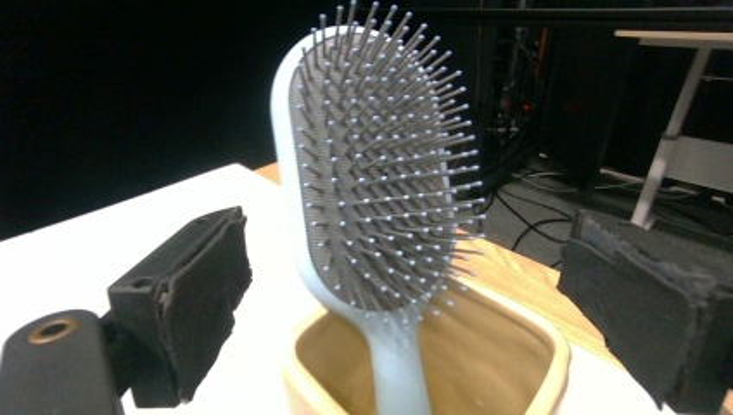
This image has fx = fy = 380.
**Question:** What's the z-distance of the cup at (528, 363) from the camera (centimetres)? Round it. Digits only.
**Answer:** 14

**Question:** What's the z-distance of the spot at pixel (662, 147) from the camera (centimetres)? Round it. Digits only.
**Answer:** 128

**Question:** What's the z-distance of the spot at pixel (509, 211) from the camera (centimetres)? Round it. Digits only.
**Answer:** 169

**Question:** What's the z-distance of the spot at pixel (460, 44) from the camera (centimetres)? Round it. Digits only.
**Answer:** 130

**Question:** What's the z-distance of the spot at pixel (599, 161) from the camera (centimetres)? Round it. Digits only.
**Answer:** 164

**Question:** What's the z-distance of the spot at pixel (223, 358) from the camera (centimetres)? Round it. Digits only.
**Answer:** 26

